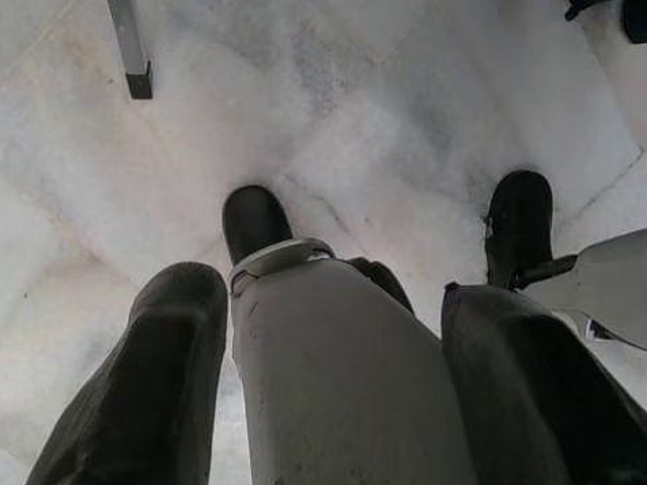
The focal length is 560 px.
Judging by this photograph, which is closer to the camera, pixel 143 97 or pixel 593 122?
pixel 143 97

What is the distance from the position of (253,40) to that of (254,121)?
8.6cm

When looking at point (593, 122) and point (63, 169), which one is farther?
point (593, 122)

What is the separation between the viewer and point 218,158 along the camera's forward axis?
60.2 centimetres

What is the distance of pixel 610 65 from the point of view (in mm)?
652

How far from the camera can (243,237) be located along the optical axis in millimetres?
573

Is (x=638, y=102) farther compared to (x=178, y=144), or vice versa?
(x=638, y=102)

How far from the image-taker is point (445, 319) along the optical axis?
0.105 meters

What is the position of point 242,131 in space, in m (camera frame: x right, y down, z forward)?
(-0.089, -0.122, 0.602)

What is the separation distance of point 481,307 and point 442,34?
59.1 cm

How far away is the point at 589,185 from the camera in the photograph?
2.211 feet

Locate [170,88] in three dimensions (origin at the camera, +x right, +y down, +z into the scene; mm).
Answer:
(-165, -165, 582)

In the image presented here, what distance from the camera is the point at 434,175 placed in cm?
64.3

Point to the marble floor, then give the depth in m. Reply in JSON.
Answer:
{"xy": [7, 186], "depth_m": 0.573}

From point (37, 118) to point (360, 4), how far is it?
0.368 m

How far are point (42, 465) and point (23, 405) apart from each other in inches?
25.53

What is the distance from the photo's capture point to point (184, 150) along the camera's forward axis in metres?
0.595

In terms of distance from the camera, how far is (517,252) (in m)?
0.601
